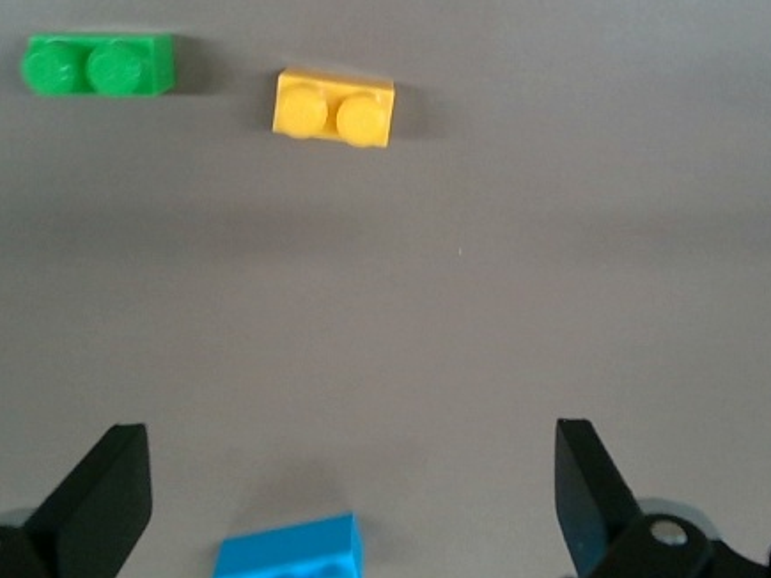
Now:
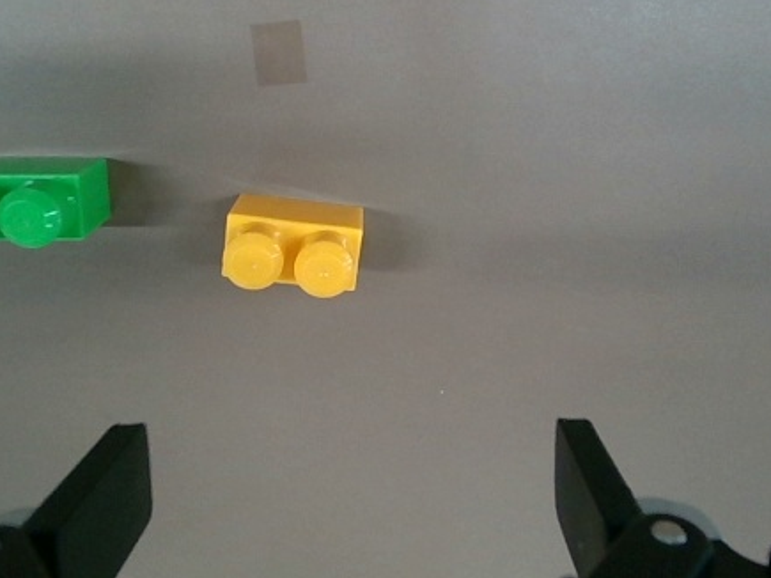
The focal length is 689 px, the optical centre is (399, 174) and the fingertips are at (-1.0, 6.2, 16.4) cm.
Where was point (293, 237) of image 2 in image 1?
[334, 96]
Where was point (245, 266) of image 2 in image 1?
[294, 115]
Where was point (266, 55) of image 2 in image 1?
out of view
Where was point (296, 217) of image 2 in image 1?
[337, 81]
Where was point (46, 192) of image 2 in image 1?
[127, 49]
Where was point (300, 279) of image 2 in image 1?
[341, 128]
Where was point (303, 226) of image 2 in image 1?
[344, 87]
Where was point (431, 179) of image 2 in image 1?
[453, 57]
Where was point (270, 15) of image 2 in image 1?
out of view
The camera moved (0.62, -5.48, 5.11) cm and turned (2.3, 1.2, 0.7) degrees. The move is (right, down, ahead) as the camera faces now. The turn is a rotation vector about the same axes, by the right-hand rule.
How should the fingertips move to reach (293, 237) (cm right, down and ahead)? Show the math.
In image 1: (334, 96)
Lens distortion: small
Corrected for the turn = (334, 96) rotated by (-2.3, -1.2, -0.7) degrees = (319, 125)
Shift in y = 125 - 237 = -112 px
Pixels from centre = 125 - 174 = -49 px
Depth = (focal length · move down - pixels from centre · move ahead) / shift = (689 · (-5.48) - (-49) · 5.11) / (-112) = (-3775.72 - (-250.39)) / (-112) = -3525.33 / (-112) = 31.5 cm
Right of the camera = (x - centre x) · depth / focal length = (293 - 399) · 31.5 / 689 = -4.8 cm
Down from the camera = (y - centre y) · depth / focal length = (237 - 174) · 31.5 / 689 = 2.9 cm
From the fingertips = (right, down, depth) - fingertips = (-4.8, 2.9, 31.5) - (-1.0, 6.2, 16.4) = (-3.8, -3.3, 15.1) cm
Is that point where the fingertips would close? no
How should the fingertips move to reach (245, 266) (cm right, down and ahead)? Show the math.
In image 1: (294, 115)
Lens distortion: small
Corrected for the turn = (294, 115) rotated by (-2.3, -1.2, -0.7) degrees = (279, 144)
Shift in y = 144 - 266 = -122 px
Pixels from centre = 144 - 174 = -30 px
Depth = (focal length · move down - pixels from centre · move ahead) / shift = (689 · (-5.48) - (-30) · 5.11) / (-122) = (-3775.72 - (-153.3)) / (-122) = -3622.42 / (-122) = 29.7 cm
Right of the camera = (x - centre x) · depth / focal length = (245 - 399) · 29.7 / 689 = -6.6 cm
Down from the camera = (y - centre y) · depth / focal length = (266 - 174) · 29.7 / 689 = 4.0 cm
From the fingertips = (right, down, depth) - fingertips = (-6.6, 4.0, 29.7) - (-1.0, 6.2, 16.4) = (-5.6, -2.2, 13.3) cm
Is that point where the fingertips would close? no
